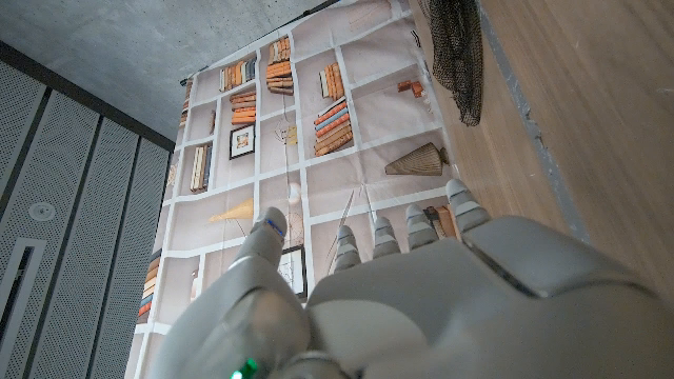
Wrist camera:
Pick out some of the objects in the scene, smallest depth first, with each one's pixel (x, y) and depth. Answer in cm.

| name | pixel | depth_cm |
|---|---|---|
| black mesh net | [454, 24] | 32.4 |
| bookshelf print backdrop | [305, 120] | 67.7 |

